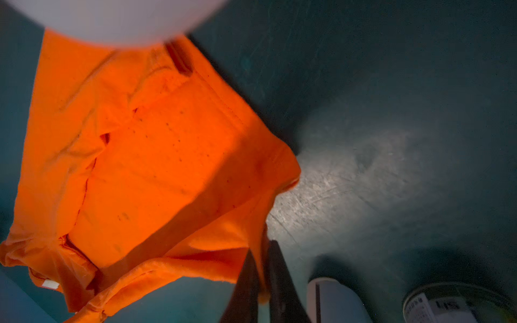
<question>Fingertips to the orange cloth at (157, 169): how far?</question>
<answer>Estimated at 0.139 metres.</answer>
